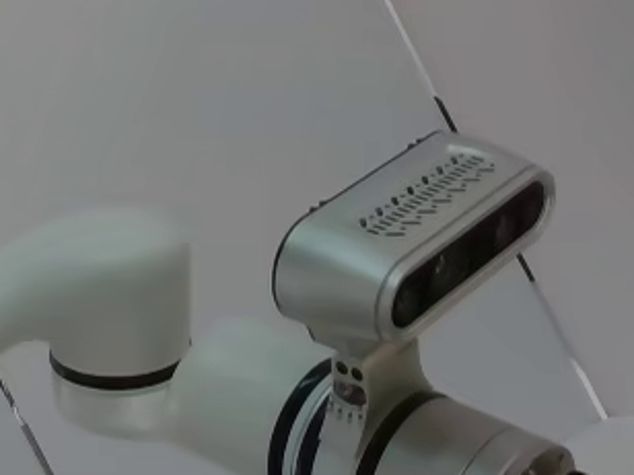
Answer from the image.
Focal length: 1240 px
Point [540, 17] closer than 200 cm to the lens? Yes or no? yes
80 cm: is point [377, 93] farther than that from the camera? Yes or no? yes
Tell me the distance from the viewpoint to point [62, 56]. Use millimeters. around 907 mm
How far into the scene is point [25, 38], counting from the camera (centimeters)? around 89.9 cm
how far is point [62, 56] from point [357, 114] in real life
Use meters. around 0.233 m
